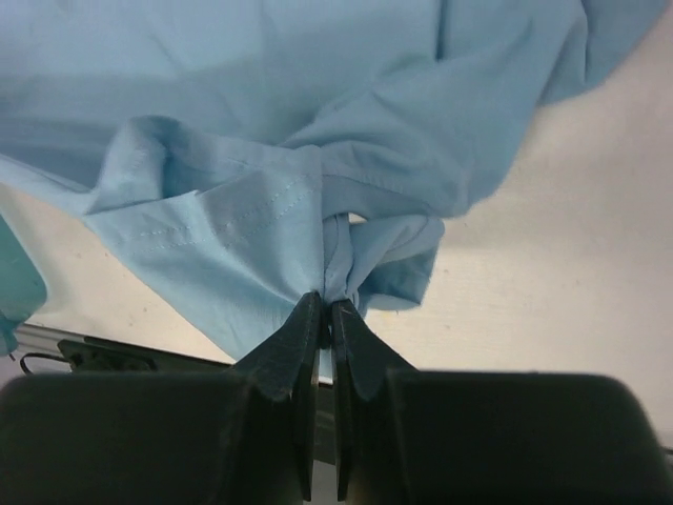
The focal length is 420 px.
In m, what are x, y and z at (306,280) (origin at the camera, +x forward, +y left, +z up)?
(0.154, 0.011, -0.011)

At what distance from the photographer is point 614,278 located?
0.871 ft

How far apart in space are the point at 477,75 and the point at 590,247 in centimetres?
13.3

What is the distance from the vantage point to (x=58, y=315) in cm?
58.5

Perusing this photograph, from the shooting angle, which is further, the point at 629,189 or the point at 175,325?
the point at 175,325

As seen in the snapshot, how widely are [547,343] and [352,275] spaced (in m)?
0.23

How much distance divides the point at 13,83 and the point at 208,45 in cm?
22.2

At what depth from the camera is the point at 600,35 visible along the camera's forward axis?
20.7cm

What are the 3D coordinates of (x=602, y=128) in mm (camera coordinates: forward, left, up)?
(228, -148, 68)

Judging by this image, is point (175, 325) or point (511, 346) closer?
point (511, 346)

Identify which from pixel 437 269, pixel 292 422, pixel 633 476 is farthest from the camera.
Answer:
pixel 437 269

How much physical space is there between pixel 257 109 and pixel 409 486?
11.94 inches

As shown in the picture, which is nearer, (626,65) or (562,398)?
(562,398)

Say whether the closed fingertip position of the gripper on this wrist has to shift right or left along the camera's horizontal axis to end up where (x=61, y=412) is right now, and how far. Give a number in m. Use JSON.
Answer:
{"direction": "left", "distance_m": 0.018}

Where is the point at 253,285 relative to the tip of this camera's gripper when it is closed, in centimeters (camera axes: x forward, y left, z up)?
(2.7, 3.2, 0.4)

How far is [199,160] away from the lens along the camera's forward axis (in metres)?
0.25

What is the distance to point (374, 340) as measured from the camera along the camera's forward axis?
9.8cm

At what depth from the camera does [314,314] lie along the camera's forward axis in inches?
4.71

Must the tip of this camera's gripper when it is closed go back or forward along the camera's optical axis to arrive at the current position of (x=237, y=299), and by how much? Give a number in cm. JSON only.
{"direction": "forward", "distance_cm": 3.2}

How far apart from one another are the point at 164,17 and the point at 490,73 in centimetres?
23.5

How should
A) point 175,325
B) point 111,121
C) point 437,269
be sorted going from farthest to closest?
1. point 175,325
2. point 111,121
3. point 437,269

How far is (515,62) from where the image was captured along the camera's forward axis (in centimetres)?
21.7

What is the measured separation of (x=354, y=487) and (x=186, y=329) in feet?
1.50

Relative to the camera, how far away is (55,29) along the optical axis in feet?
1.11

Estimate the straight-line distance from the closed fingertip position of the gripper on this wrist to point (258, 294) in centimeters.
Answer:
4.1

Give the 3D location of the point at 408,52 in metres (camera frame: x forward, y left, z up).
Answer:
(0.237, -0.042, 0.115)

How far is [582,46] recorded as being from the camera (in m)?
0.21
